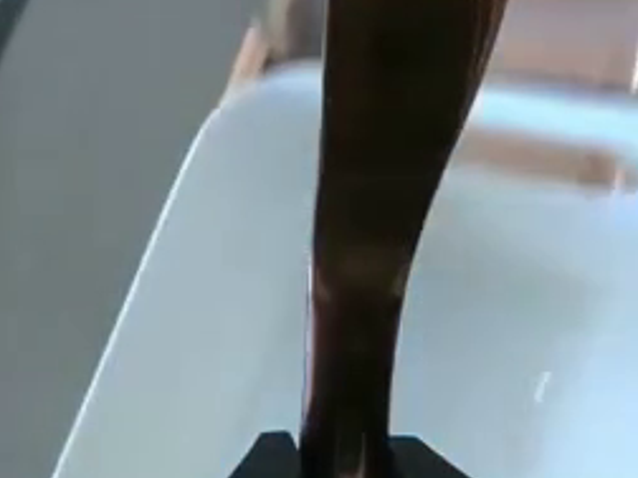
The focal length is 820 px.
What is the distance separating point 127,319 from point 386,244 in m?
0.10

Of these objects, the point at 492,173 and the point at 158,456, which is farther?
the point at 492,173

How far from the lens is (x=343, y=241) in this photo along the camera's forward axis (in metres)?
0.10

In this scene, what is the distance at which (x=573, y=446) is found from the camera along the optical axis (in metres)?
0.22

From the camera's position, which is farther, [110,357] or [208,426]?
[208,426]

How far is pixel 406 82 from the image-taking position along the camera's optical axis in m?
0.09

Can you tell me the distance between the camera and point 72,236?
4.656ft

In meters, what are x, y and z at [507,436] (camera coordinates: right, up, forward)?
(0.051, -0.054, 0.221)

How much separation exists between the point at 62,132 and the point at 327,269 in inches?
59.64

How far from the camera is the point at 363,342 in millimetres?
96

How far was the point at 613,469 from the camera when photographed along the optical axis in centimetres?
21.1

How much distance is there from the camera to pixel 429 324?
0.24m

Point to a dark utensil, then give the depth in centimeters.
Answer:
(381,145), 9.2 centimeters

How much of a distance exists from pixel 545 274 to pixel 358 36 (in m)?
0.15

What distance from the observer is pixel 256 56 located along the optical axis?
28.3 cm

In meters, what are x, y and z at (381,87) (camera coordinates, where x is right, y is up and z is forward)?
(0.006, 0.016, 0.092)

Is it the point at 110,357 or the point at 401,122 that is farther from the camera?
the point at 110,357

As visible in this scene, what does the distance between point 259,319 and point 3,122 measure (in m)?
1.51
